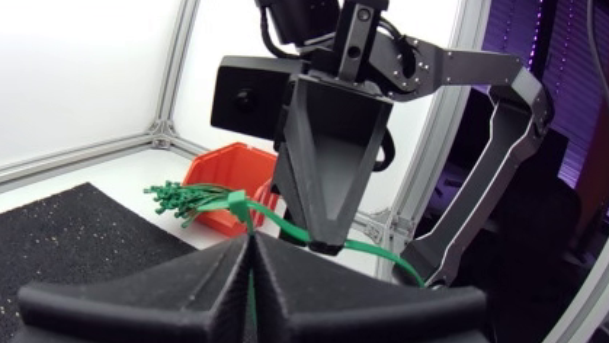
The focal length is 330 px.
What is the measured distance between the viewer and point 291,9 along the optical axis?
21.8 centimetres

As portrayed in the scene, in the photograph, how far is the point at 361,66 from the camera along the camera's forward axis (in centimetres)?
16.0

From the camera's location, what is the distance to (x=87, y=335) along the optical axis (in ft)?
0.112

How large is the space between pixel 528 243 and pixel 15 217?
159.1 centimetres

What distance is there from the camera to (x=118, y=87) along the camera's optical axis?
0.713 metres

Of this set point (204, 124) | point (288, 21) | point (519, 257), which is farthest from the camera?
point (519, 257)

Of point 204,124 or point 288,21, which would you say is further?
point 204,124

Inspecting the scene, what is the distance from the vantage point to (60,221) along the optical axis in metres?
0.431

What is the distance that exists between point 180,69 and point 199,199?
51.4 cm

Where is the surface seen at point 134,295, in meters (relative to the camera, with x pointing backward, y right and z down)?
(-0.044, -0.026, 0.020)

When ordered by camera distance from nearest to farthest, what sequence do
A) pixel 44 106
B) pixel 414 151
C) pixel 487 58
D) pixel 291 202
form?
pixel 291 202 → pixel 487 58 → pixel 44 106 → pixel 414 151

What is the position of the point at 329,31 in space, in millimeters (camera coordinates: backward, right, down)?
(-232, 21, -104)

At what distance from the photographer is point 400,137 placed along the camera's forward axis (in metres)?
0.780

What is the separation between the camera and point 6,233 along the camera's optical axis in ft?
1.122

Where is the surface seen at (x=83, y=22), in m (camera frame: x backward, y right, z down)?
(-0.528, -0.456, -0.316)

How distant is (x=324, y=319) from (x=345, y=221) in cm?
7.6

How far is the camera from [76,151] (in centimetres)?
61.9

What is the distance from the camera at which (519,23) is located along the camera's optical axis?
200.3cm

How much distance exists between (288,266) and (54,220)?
54.2cm

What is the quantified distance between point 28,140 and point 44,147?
0.168 ft

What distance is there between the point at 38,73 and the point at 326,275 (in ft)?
2.269

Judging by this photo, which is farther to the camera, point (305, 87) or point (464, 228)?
point (464, 228)

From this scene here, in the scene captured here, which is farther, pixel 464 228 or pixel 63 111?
pixel 63 111
